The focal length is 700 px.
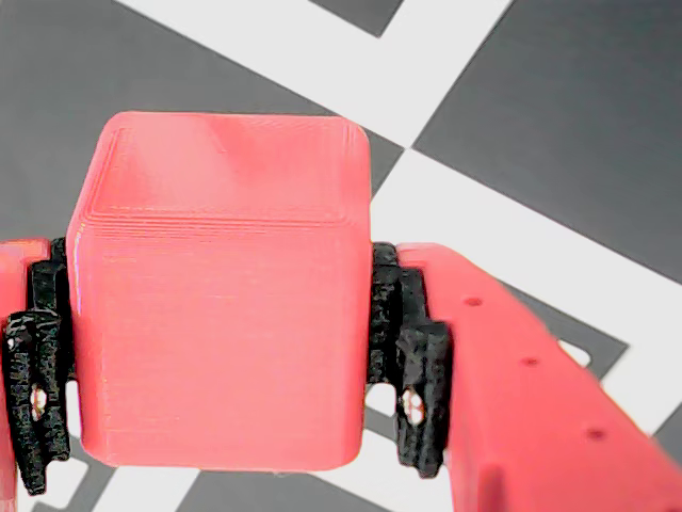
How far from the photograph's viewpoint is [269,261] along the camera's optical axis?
0.295ft

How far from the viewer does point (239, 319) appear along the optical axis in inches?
3.66

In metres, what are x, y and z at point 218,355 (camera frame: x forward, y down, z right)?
(0.095, 0.014, -0.020)

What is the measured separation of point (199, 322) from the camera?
0.093 metres

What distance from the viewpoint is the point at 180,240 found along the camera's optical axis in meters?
0.089

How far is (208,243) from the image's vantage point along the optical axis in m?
0.089

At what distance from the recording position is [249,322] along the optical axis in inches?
3.67

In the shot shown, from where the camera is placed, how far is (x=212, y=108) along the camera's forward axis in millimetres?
200

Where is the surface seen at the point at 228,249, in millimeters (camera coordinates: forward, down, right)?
(89, 0, -17)

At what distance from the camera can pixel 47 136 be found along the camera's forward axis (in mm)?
204

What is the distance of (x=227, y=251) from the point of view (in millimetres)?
89
